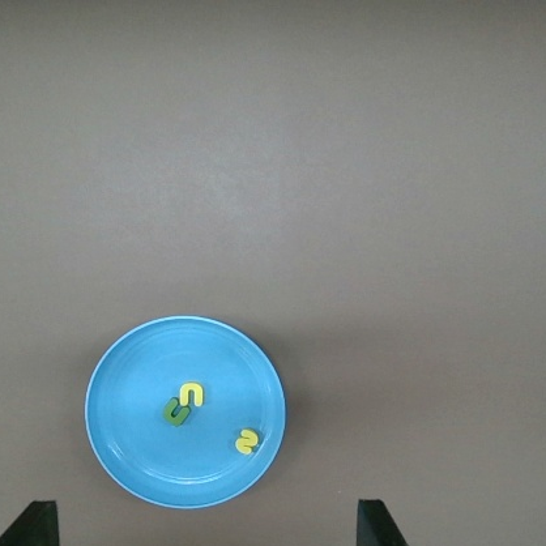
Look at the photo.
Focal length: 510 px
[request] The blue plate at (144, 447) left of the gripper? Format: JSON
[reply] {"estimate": true}
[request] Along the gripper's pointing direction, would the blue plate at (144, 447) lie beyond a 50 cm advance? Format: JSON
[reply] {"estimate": false}
